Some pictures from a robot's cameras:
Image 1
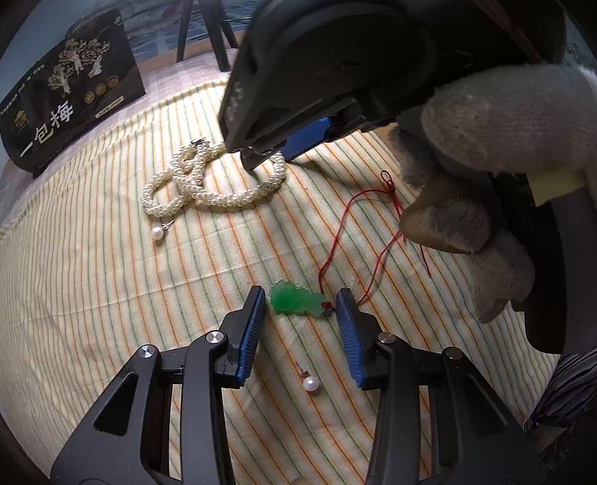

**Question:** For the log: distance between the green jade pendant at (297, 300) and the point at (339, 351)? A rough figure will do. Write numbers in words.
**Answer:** four centimetres

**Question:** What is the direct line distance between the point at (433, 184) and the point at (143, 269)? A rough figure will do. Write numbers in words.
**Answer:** sixteen centimetres

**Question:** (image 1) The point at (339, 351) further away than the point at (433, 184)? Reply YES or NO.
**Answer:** YES

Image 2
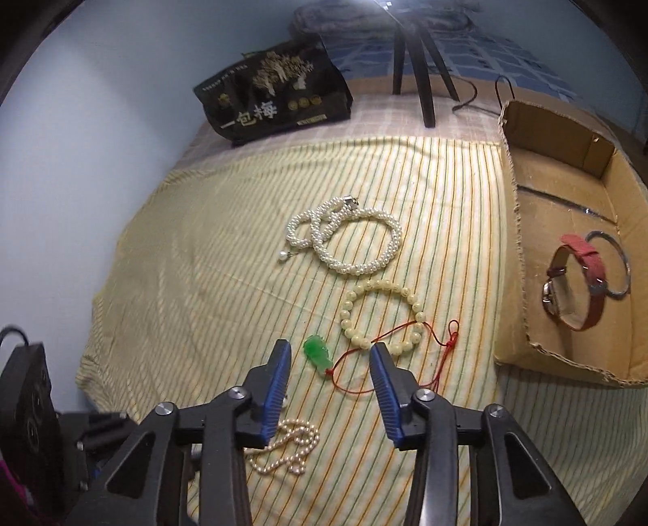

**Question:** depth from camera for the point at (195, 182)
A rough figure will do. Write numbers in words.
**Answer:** thirty-seven centimetres

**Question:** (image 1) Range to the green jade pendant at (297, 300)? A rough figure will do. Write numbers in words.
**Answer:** twelve centimetres

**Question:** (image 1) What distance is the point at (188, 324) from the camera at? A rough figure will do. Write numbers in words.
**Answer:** eleven centimetres

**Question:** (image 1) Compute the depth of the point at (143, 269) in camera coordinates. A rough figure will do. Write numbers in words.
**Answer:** twelve centimetres

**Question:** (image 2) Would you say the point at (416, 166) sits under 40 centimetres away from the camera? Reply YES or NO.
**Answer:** YES

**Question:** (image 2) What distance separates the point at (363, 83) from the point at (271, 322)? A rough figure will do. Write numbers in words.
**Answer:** forty-seven centimetres

